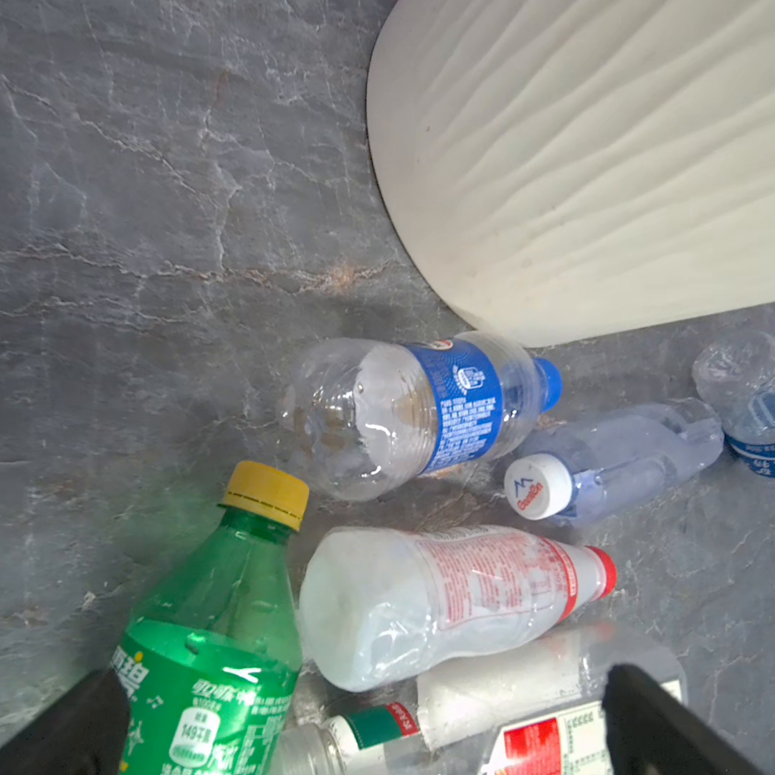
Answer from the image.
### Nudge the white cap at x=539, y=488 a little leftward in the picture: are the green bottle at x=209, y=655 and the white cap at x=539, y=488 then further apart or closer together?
closer together

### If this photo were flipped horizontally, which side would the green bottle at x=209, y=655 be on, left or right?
right

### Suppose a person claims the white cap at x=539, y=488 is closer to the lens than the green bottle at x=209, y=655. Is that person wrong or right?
wrong

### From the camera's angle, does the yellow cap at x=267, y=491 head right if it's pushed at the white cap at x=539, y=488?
yes

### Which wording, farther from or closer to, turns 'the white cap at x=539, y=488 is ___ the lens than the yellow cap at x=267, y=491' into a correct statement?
farther from

